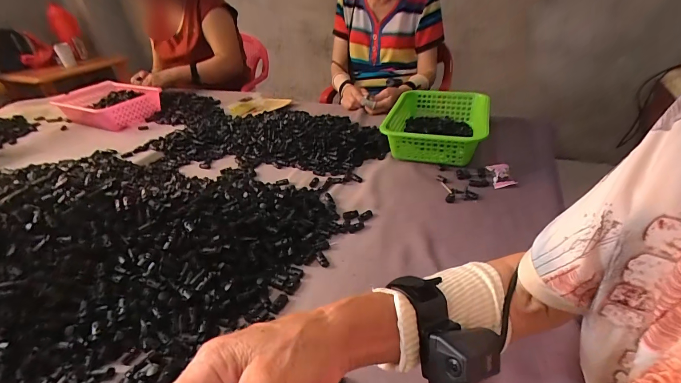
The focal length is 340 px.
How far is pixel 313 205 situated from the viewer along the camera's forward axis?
0.616 m

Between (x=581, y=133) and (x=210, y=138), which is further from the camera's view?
(x=581, y=133)

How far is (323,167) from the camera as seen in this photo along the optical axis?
755 millimetres

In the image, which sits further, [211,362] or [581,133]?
[581,133]

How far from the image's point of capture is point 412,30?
115.7 centimetres

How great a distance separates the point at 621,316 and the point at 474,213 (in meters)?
0.352

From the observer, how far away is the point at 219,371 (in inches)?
7.23

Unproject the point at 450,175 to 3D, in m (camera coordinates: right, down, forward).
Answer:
(0.228, -0.033, 0.703)

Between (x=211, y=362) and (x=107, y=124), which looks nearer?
(x=211, y=362)

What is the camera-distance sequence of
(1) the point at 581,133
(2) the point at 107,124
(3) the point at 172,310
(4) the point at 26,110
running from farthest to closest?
(1) the point at 581,133 → (4) the point at 26,110 → (2) the point at 107,124 → (3) the point at 172,310

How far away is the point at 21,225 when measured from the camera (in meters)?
0.454

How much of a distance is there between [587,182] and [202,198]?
171.0 cm

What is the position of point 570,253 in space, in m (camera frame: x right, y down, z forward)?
(0.174, 0.047, 0.256)

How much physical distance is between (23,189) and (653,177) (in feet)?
2.333

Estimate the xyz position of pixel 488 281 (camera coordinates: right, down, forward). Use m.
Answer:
(0.132, 0.080, 0.301)

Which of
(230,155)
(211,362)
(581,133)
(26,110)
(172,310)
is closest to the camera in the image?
(211,362)

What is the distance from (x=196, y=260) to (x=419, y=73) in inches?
38.82

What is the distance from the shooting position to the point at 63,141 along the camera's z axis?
3.153 feet

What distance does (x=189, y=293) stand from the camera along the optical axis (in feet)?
1.436

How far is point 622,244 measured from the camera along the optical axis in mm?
224

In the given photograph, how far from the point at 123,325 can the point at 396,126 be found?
68.3cm

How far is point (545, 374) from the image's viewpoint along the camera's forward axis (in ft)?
1.176

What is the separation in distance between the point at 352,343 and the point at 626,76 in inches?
67.12
